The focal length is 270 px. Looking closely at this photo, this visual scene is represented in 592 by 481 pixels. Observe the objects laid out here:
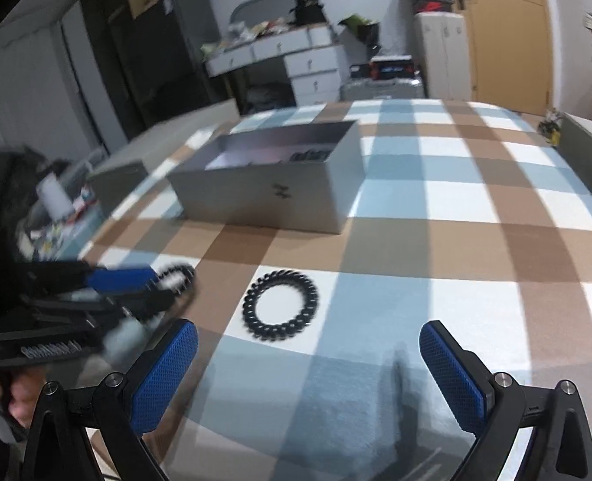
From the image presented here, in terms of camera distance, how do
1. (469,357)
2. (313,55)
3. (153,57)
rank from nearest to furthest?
(469,357), (313,55), (153,57)

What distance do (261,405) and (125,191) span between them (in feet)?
2.13

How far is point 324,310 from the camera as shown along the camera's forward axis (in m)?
0.16

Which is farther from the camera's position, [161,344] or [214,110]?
[214,110]

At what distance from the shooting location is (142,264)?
0.26 meters

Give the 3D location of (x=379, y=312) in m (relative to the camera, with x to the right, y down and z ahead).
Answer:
(0.050, 0.043, 0.151)

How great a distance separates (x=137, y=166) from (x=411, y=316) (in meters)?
0.57

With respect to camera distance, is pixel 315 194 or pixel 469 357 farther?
pixel 315 194

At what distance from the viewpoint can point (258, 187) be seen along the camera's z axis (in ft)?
0.70

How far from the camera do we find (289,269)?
198 mm

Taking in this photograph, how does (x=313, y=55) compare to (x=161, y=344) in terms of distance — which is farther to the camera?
(x=313, y=55)

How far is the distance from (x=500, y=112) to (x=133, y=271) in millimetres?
608

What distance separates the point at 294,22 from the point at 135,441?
2.04 meters

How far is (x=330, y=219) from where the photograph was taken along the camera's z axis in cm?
20.6

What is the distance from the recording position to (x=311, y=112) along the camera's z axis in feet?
1.73

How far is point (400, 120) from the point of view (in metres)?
0.39

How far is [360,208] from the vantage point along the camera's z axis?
0.23 m

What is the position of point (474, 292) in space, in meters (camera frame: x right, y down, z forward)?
(0.112, 0.033, 0.139)

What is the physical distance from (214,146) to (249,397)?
0.930 ft

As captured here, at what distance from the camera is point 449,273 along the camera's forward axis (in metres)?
0.16

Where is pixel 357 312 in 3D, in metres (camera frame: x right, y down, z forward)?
(0.037, 0.044, 0.156)

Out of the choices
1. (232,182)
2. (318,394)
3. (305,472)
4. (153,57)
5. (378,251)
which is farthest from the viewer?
(153,57)

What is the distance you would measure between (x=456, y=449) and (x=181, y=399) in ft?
0.51
